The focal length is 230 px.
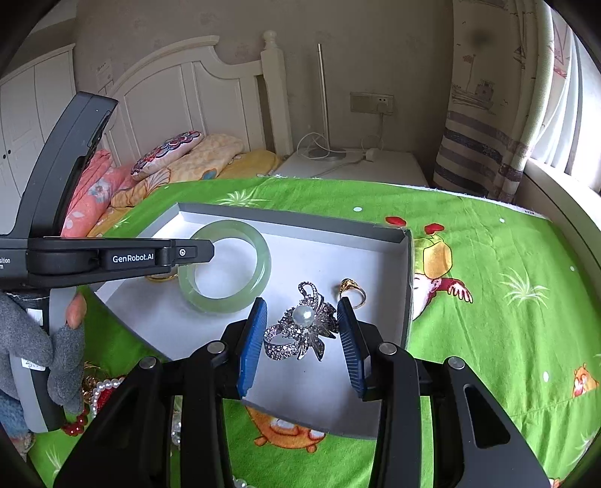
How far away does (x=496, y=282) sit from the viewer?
169 mm

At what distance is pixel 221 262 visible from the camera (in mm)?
226

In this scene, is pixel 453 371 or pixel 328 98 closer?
pixel 453 371

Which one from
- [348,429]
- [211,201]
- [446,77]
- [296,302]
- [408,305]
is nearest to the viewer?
[348,429]

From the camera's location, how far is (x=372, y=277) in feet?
0.630

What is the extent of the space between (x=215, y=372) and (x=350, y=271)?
15.5cm

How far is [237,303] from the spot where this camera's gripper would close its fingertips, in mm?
65

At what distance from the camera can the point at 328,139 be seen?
2.825 feet

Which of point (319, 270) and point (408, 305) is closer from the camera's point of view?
point (408, 305)

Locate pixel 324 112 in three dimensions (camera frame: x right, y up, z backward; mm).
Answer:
(88, 534, -792)

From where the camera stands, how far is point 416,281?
18.4cm

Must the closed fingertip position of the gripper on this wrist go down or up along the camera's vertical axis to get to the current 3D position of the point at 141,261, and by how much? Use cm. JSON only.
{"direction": "up", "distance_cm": 3.0}

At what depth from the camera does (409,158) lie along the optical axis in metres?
0.804

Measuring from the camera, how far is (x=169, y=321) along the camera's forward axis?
174 millimetres

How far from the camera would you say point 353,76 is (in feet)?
2.344

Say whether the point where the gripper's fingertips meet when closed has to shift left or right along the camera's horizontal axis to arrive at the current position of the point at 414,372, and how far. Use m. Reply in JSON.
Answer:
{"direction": "right", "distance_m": 0.034}

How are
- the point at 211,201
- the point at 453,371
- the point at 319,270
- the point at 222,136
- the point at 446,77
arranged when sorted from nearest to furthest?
the point at 453,371 → the point at 319,270 → the point at 211,201 → the point at 446,77 → the point at 222,136

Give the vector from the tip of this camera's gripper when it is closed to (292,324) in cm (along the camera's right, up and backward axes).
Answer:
(-0.6, -0.4, 1.2)

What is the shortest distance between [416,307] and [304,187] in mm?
231

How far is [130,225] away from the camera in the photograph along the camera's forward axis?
31.8cm

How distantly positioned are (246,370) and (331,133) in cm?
99.6

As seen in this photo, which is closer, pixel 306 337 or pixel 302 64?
pixel 306 337

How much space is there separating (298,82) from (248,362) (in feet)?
3.344

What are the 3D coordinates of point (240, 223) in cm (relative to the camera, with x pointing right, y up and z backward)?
(-5.1, 2.0, -18.4)

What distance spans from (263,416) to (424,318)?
136mm

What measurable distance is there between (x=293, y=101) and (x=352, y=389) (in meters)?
1.017

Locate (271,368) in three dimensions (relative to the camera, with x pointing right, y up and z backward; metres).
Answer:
(-0.021, -0.082, -0.141)
